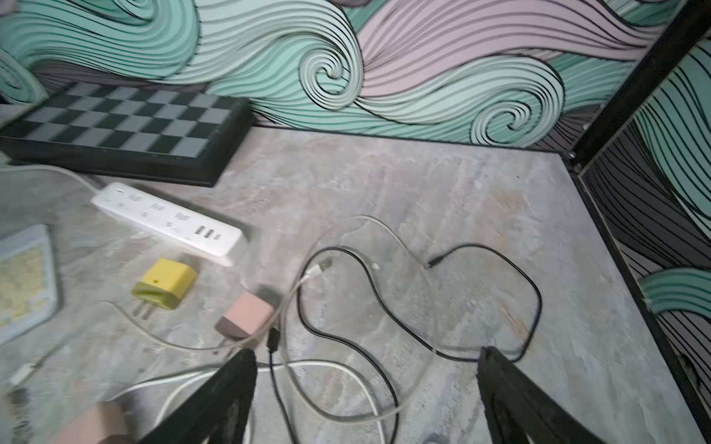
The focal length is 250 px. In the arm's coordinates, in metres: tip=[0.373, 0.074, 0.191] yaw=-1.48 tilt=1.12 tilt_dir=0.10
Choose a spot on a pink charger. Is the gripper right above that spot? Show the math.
Pink charger: at (250, 312)
Where the gripper would land: (363, 401)
Offset right in the image ~ -0.119 m
Offset up in the image ~ 0.069 m
Image right, in the arm's axes = (cos(yaw), sin(yaw)) = (cos(-1.48), sin(-1.48)) = (0.091, -0.996)
Image up, in the arm's axes = (-sin(yaw), cos(yaw)) = (0.996, 0.091)
Move = offset right * image right + offset up * image up = -0.119 * (0.091, -0.996) + 0.069 * (0.996, 0.091) = (0.058, 0.125) m
New position = tip + move = (0.373, 0.074) + (0.058, 0.125) = (0.431, 0.199) m
Length of the move = sqrt(0.058**2 + 0.125**2) = 0.138 m
Lined up (within 0.02 m)? 0.138 >= 0.02, so no
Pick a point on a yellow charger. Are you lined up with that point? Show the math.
Yellow charger: at (161, 289)
Where the gripper would land: (363, 401)
Offset right in the image ~ -0.221 m
Offset up in the image ~ 0.089 m
Image right, in the arm's axes = (cos(yaw), sin(yaw)) = (cos(-1.48), sin(-1.48)) = (0.091, -0.996)
Image up, in the arm's axes = (-sin(yaw), cos(yaw)) = (0.996, 0.091)
Move = offset right * image right + offset up * image up = -0.221 * (0.091, -0.996) + 0.089 * (0.996, 0.091) = (0.069, 0.228) m
New position = tip + move = (0.373, 0.074) + (0.069, 0.228) = (0.442, 0.302) m
Length of the move = sqrt(0.069**2 + 0.228**2) = 0.238 m
Lined up (within 0.02 m)? 0.238 >= 0.02, so no
